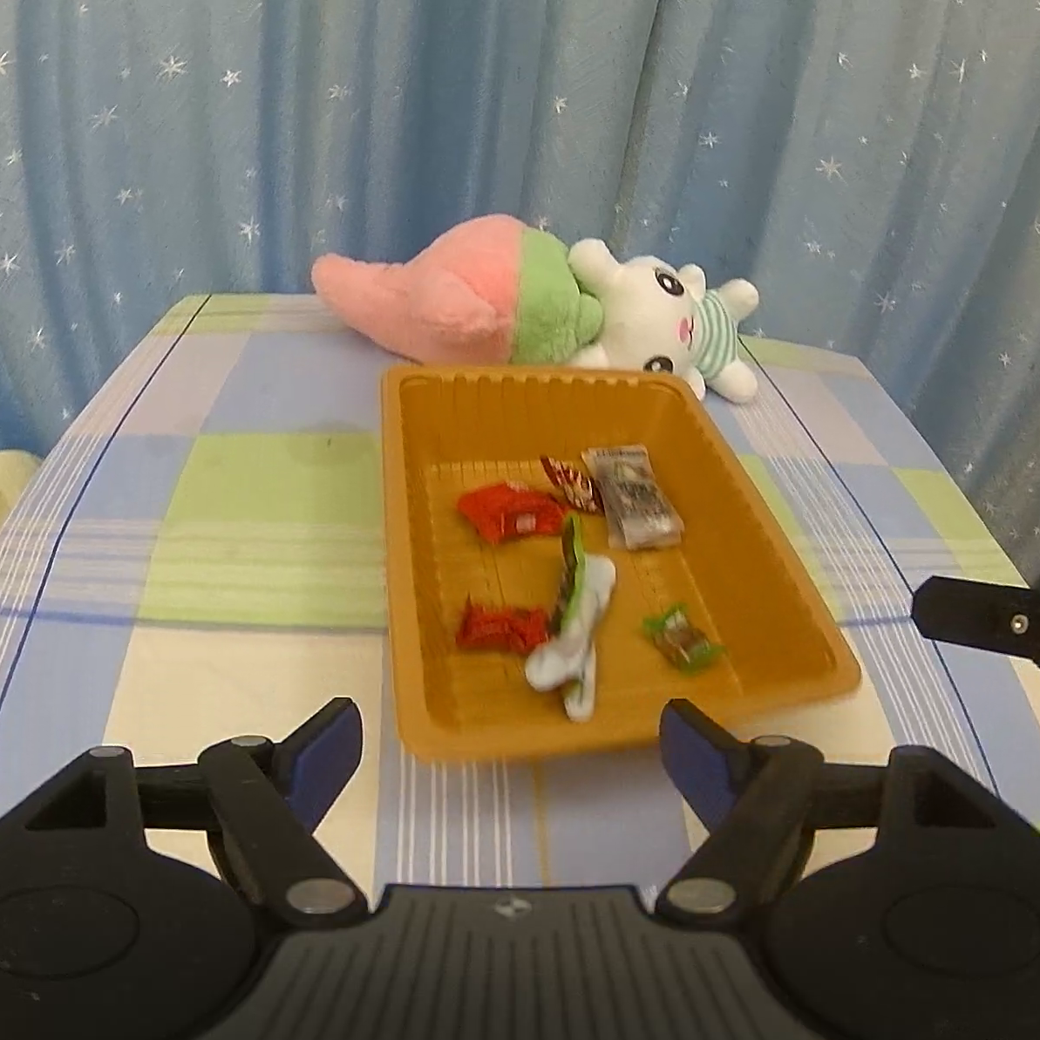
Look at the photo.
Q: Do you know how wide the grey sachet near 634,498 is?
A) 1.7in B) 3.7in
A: A)
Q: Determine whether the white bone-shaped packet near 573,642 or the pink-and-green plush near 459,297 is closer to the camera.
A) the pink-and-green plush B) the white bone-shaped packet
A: B)
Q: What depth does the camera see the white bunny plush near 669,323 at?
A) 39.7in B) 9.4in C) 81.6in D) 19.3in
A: D)
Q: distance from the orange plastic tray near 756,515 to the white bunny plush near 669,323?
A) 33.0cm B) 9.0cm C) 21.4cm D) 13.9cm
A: C)
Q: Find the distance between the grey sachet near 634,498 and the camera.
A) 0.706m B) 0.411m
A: B)
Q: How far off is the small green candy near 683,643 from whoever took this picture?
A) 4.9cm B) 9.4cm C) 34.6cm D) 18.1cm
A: C)
